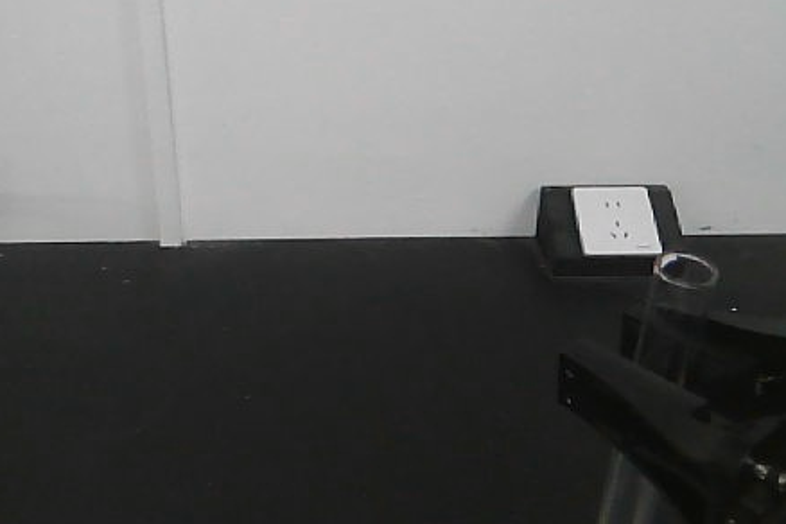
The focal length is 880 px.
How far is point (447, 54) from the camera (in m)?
0.961
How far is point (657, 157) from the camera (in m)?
1.024
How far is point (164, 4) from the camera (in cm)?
92.8
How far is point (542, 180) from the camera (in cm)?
102.0
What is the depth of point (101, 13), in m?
0.935
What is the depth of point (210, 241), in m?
1.045
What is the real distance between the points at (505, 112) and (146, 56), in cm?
40.0
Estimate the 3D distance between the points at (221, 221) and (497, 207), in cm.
32.7
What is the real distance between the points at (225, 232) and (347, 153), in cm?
17.6
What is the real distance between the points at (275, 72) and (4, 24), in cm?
29.5
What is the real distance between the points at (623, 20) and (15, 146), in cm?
69.0
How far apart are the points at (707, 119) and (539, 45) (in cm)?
22.6
